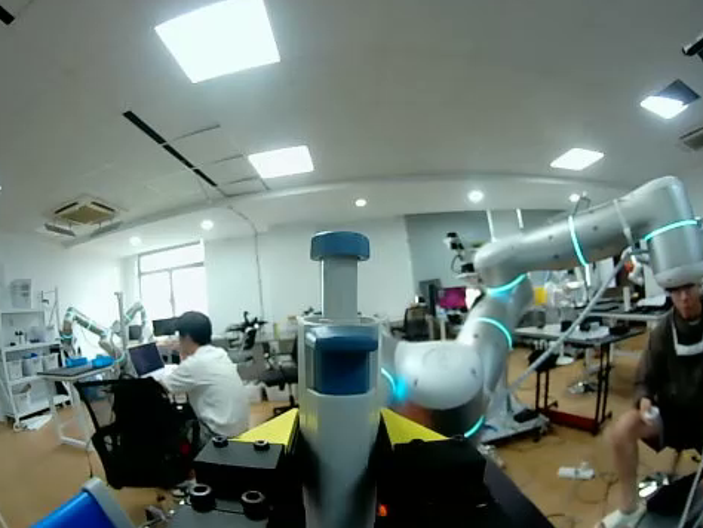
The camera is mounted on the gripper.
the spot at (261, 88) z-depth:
1.90 m.
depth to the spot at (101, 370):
2.17 m.
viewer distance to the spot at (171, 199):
3.46 m.
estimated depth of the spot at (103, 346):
1.97 m.
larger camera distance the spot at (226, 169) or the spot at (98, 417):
The spot at (226, 169).
